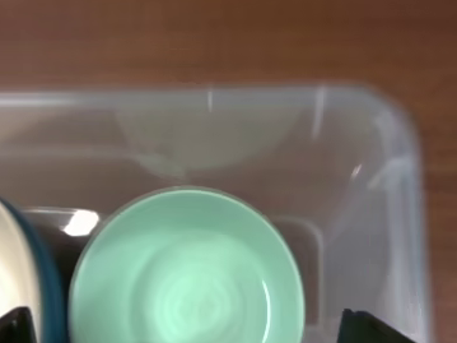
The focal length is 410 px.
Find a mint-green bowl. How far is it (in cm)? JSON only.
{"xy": [185, 296], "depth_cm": 24.8}
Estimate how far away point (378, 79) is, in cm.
30.5
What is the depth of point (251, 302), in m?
0.240
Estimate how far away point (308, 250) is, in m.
0.270
